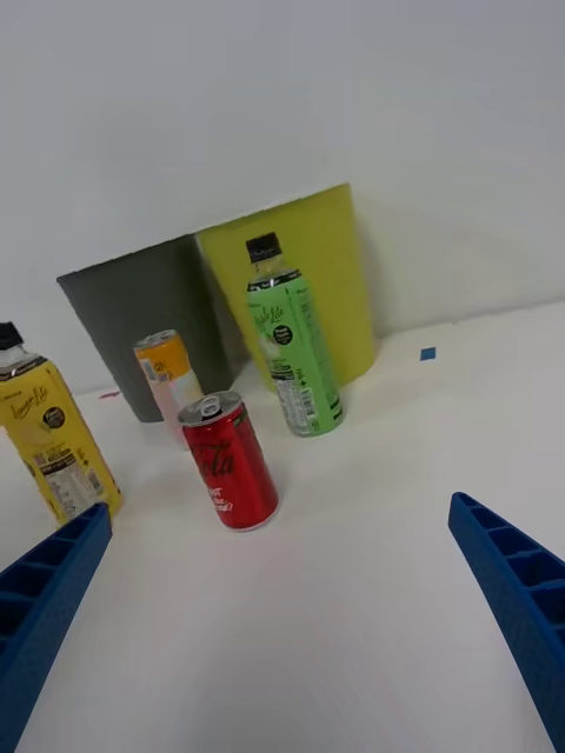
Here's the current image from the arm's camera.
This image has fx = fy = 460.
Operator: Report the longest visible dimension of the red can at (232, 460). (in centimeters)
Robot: approx. 11.3 cm
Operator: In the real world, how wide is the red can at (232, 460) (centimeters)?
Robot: approx. 5.0 cm
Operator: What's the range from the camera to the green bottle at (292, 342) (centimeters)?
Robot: approx. 44.5 cm
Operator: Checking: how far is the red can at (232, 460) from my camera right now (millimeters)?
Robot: approx. 348 mm
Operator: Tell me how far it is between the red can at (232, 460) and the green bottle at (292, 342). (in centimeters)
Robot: approx. 14.5 cm
